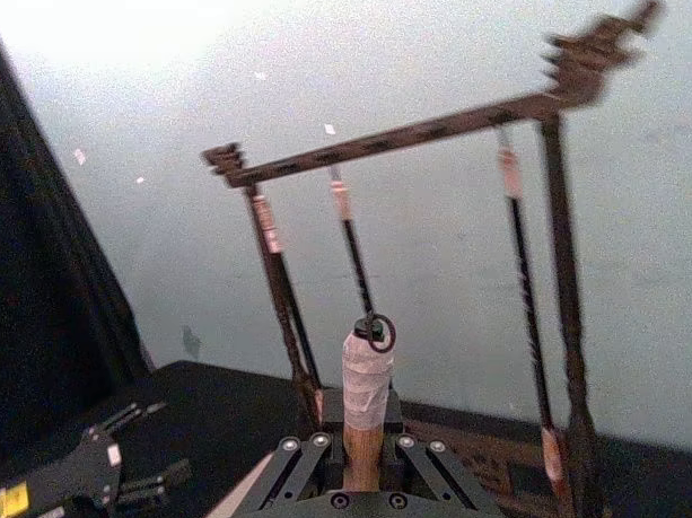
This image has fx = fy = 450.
depth reading for the spot at (570, 216): 0.247 meters.
farther item, the spot at (272, 66) vs the spot at (536, 260): The spot at (272, 66).
farther target (the spot at (553, 231), the spot at (200, 344)): The spot at (200, 344).
dist the spot at (536, 260) to the spot at (553, 231): 0.193 meters.
distance from the spot at (200, 344) to the spot at (570, 216): 0.771 meters.
the spot at (218, 141) vs the spot at (597, 67) nearer camera: The spot at (597, 67).
the spot at (272, 66) / the spot at (597, 67) distance: 0.400 meters.
